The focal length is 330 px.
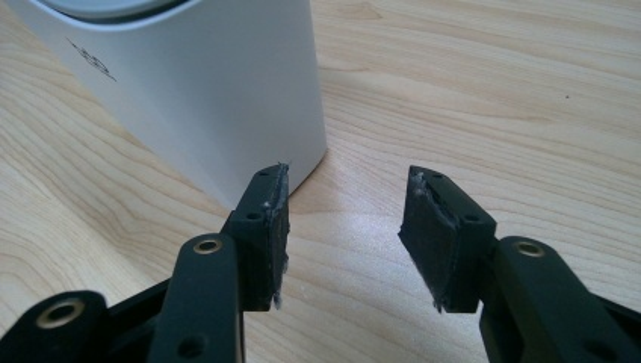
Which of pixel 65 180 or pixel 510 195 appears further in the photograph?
pixel 65 180

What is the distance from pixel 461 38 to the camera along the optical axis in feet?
0.758

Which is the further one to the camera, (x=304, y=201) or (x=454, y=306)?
(x=304, y=201)

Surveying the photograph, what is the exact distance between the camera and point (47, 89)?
0.263m

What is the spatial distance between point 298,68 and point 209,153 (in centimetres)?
4.8

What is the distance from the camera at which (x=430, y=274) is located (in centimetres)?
8.9

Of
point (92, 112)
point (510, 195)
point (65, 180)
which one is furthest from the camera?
point (92, 112)

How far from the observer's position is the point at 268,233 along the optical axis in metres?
0.077

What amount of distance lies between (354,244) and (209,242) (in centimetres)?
9.5

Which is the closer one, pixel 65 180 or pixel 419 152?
pixel 419 152

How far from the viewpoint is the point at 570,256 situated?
14.1 centimetres

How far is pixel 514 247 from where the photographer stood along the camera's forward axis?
70 mm

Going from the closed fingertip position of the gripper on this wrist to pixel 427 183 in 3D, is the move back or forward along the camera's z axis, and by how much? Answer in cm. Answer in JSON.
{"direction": "back", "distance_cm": 1.8}

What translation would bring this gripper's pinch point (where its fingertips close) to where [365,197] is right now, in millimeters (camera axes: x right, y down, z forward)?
(15, -1, 58)

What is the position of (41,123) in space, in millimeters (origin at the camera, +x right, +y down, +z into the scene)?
(-205, -44, 241)

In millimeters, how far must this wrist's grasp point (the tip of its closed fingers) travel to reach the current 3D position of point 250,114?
48

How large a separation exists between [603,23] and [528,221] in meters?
0.172

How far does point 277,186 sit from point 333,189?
82mm

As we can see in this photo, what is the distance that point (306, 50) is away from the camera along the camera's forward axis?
128 mm

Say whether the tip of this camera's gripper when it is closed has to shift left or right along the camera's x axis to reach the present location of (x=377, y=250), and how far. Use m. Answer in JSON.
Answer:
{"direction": "right", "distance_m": 0.018}

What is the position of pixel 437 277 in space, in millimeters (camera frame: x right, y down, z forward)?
(31, 24, 84)

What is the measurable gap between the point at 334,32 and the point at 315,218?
162 millimetres

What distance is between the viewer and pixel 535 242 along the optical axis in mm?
72

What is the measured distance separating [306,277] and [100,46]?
11.6 centimetres

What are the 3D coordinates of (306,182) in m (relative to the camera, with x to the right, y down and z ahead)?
(-0.007, 0.000, 0.180)

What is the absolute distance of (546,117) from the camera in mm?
184

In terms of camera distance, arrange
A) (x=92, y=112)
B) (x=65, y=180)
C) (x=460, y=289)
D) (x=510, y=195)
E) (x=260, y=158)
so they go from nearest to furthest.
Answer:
(x=460, y=289)
(x=260, y=158)
(x=510, y=195)
(x=65, y=180)
(x=92, y=112)
